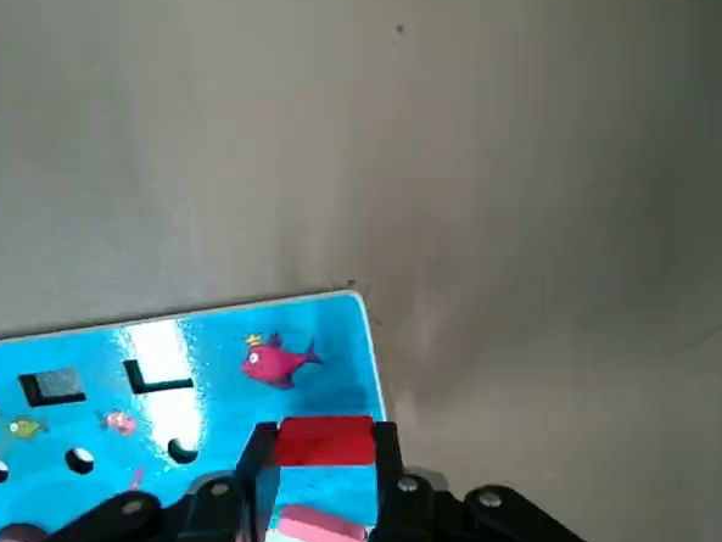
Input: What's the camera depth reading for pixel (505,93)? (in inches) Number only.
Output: 5.8
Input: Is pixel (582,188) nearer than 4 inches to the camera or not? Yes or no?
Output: no
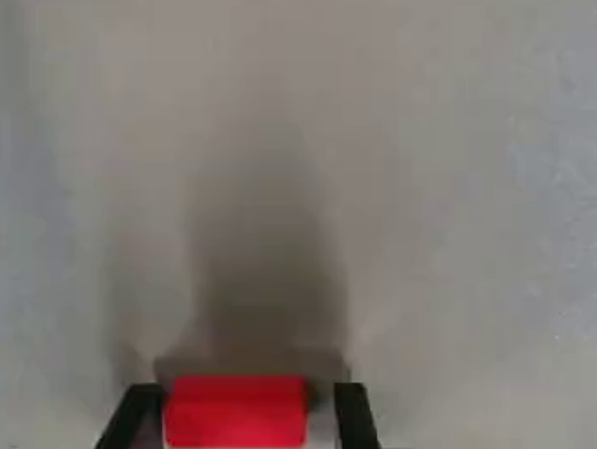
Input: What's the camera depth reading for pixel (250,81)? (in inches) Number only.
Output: 5.5
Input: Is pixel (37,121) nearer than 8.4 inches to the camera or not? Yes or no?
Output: yes
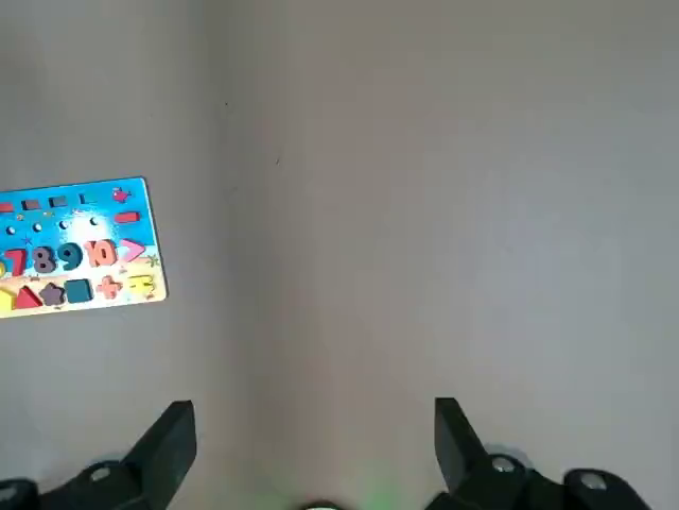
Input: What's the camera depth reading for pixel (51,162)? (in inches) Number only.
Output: 22.3
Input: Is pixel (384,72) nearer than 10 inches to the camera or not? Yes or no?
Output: no
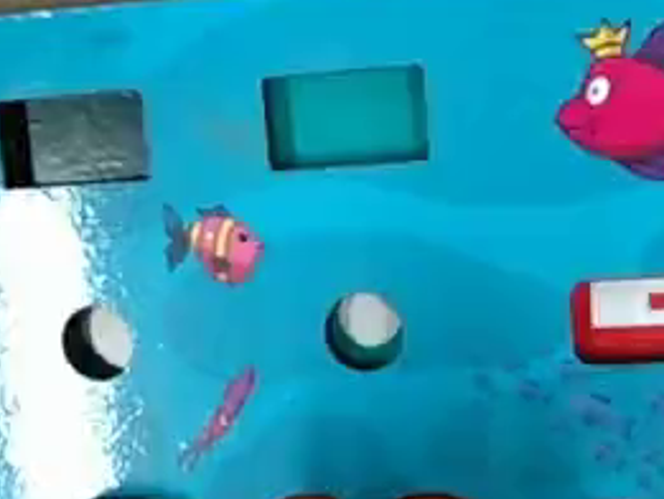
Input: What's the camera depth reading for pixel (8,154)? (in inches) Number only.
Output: 6.6
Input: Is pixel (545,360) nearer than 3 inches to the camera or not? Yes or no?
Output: no
